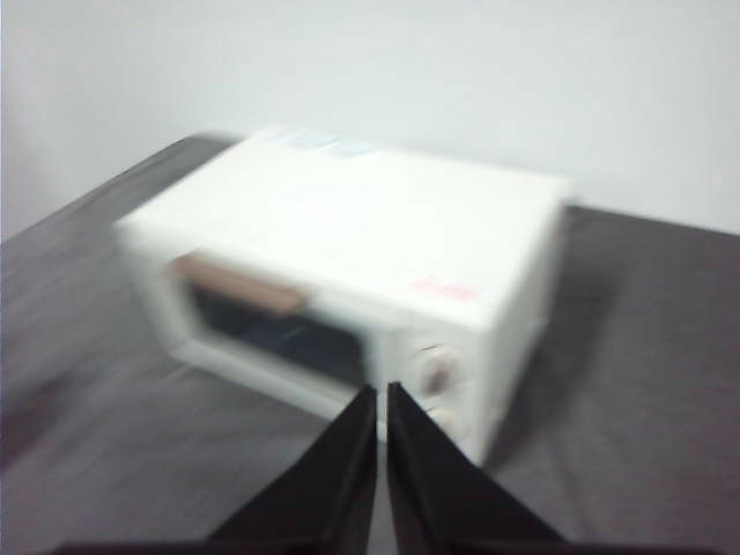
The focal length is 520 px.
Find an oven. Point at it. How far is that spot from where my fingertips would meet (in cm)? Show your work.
Where the fingertips would meet: pixel (383, 401), depth ≈ 12.3 cm
Oven: pixel (359, 290), depth ≈ 38.7 cm
Forward = object depth − fingertip depth = 38.7 − 12.3 = 26.4 cm
Right of the fingertips ≈ -1.6 cm
Down from the fingertips ≈ -1.9 cm
Straight-line distance = √(forward² + right² + down²) = √(26.4² + (-1.6)² + (-1.9)²) = 26.5 cm
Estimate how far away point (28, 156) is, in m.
1.461
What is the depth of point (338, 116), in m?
0.894
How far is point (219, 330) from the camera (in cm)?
54.6
